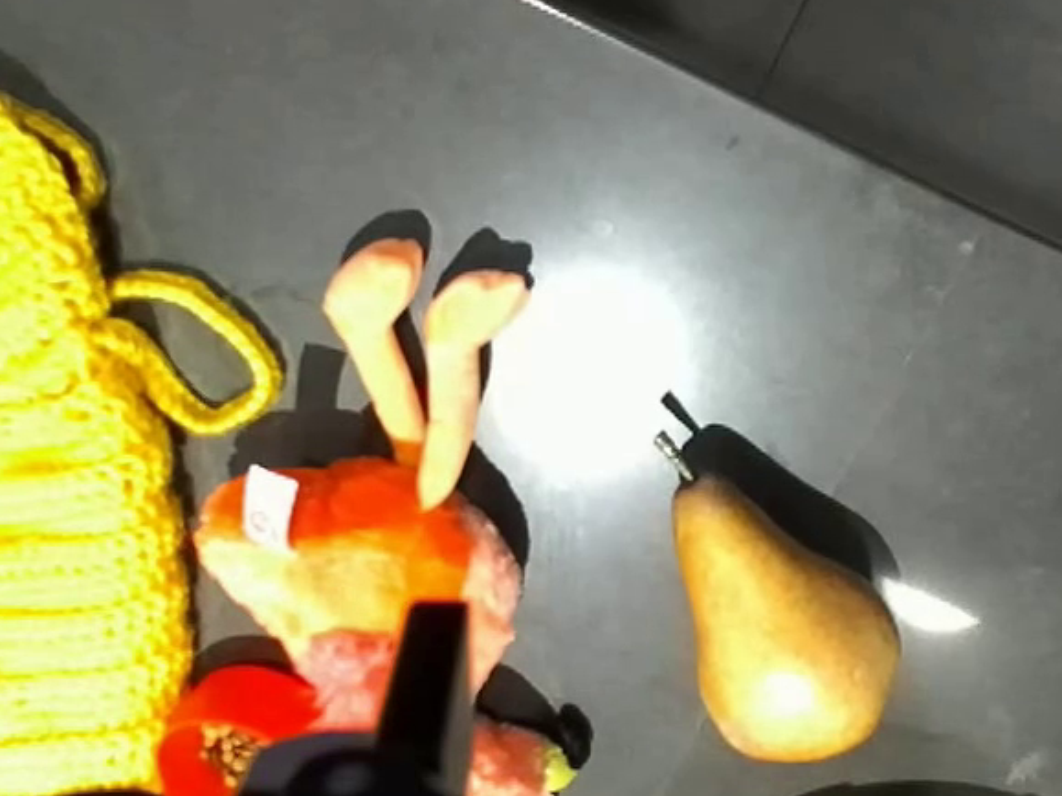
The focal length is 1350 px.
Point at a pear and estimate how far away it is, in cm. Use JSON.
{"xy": [798, 639], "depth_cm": 42.1}
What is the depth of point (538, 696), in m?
0.500
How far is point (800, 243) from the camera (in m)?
0.436
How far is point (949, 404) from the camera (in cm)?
45.2
